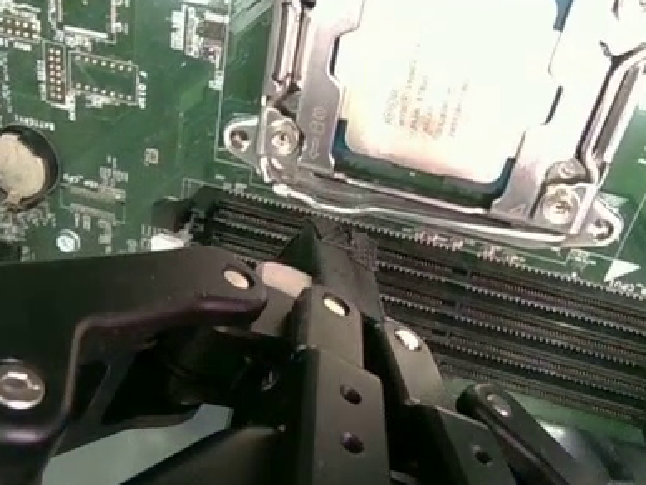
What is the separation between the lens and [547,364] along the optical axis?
185 millimetres

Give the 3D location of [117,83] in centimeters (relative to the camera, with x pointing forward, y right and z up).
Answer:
(17.8, -5.5, 4.2)

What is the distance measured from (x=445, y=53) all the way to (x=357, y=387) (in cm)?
8.6

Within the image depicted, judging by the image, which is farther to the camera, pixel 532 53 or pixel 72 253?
pixel 72 253

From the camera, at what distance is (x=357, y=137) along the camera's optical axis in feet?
0.532

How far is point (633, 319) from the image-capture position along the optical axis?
0.567ft

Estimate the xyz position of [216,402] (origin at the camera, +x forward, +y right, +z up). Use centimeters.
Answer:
(10.8, -1.8, -2.7)

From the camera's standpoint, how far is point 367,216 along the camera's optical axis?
17.8cm

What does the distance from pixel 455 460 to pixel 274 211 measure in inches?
4.16

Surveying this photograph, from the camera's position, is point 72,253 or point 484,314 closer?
point 484,314

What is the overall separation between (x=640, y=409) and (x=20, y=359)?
169 millimetres

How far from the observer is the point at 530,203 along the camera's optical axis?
0.529 feet

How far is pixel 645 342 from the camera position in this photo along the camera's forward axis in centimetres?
17.5

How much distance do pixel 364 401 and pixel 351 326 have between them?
26 millimetres

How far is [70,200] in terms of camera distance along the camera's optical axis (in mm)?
198

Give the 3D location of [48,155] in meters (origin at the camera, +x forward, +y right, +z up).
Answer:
(0.189, -0.080, 0.025)

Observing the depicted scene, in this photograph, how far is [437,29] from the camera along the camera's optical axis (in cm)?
14.8

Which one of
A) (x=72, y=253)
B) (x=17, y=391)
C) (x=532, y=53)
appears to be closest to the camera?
(x=17, y=391)

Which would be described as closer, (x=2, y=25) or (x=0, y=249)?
(x=2, y=25)

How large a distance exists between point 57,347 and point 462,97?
4.31 inches

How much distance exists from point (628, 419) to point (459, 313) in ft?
0.187

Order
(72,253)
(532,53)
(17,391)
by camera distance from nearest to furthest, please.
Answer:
(17,391)
(532,53)
(72,253)

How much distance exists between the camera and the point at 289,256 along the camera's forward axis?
0.154 meters
